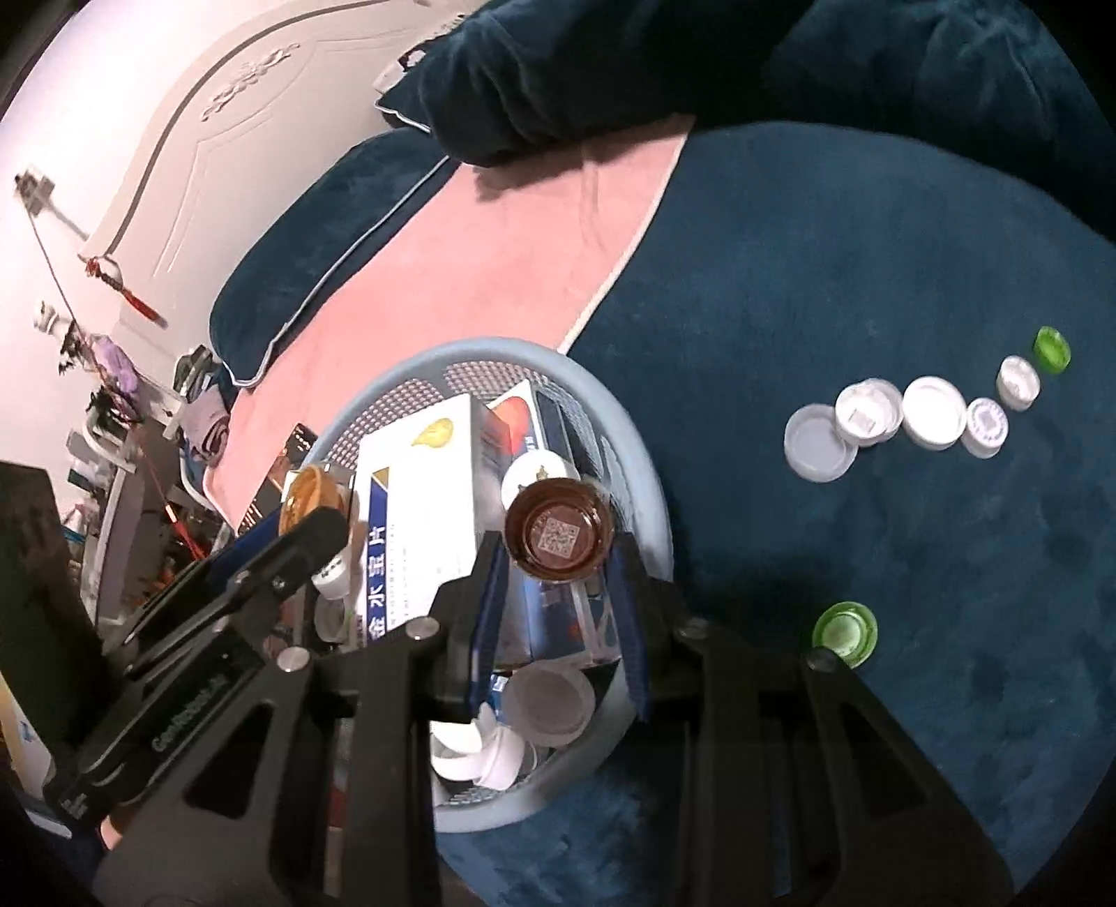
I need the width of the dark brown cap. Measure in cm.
3.5

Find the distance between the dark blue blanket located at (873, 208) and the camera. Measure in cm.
23.1

